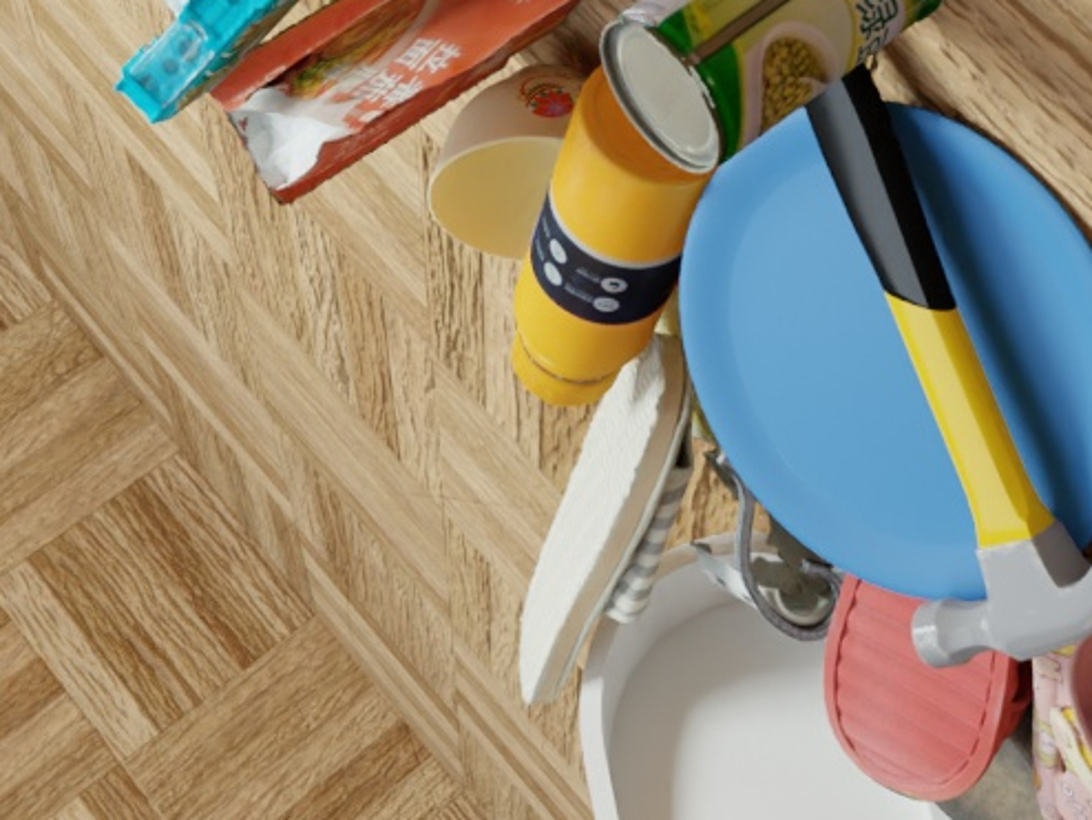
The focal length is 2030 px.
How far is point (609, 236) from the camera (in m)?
0.969
